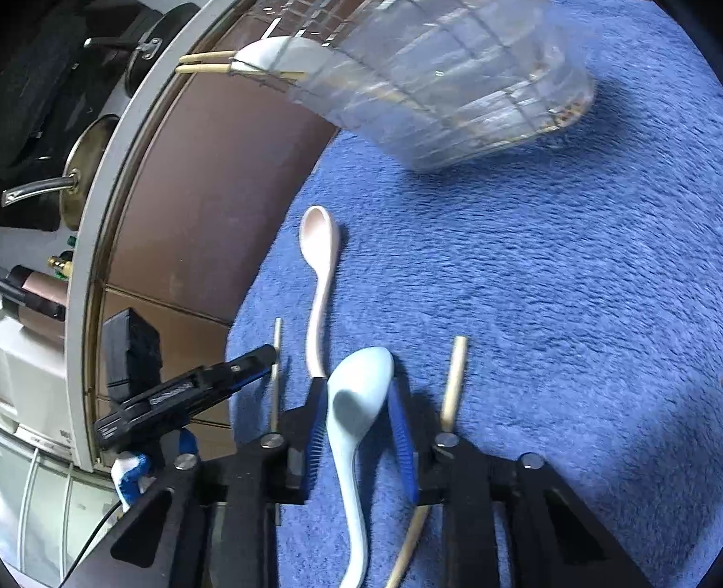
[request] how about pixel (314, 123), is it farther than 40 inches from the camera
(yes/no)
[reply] no
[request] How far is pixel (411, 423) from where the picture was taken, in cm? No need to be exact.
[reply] 9
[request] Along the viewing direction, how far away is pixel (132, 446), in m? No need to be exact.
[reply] 0.14
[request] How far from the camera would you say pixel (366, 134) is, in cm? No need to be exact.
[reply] 15
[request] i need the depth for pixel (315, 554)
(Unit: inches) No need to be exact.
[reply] 5
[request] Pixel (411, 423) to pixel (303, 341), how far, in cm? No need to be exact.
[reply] 16
